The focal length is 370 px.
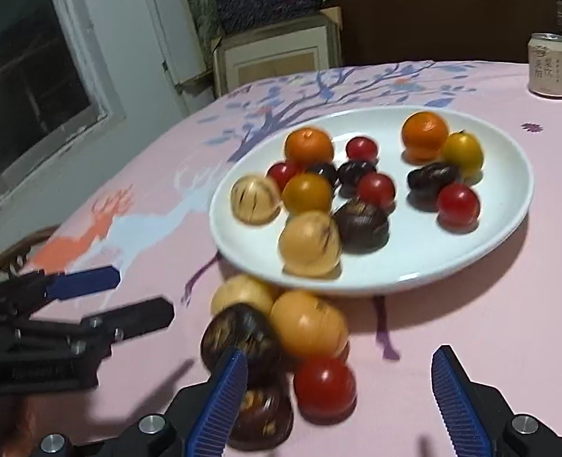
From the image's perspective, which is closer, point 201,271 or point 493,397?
point 493,397

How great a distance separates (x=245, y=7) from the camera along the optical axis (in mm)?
1547

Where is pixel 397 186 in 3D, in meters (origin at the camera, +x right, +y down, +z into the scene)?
(0.097, -0.036, 0.294)

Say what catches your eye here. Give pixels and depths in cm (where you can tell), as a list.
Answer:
- white oval plate [504,218]
- drink can [551,65]: 36.1 cm
- red tomato [325,386]: 15.6 cm

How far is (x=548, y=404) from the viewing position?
4.94 inches

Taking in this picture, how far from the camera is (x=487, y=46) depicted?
1.040 m

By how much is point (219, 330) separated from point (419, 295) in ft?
0.398

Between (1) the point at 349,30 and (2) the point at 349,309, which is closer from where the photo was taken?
(2) the point at 349,309

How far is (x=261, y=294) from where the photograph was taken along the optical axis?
21.6cm

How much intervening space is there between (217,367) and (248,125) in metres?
0.488

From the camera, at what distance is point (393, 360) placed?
0.592ft

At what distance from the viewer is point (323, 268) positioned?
219mm

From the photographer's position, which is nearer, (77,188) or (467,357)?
(467,357)

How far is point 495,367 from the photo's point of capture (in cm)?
15.3

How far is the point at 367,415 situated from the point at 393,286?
0.223ft

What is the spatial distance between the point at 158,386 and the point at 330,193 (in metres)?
0.184

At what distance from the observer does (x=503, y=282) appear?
19.4 centimetres

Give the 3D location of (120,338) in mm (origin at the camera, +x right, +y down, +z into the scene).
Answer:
(-82, 52, 164)
